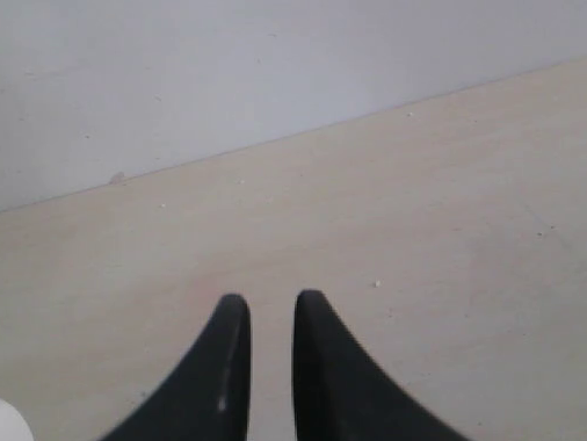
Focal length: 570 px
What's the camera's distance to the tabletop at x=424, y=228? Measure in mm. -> 488mm.
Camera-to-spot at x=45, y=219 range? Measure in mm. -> 674mm.
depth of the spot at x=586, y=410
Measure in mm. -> 322mm.
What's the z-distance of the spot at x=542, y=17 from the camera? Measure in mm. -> 649mm.
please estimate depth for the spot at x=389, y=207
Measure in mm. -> 525mm.
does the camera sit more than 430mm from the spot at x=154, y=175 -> Yep.
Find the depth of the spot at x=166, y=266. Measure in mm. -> 529mm.
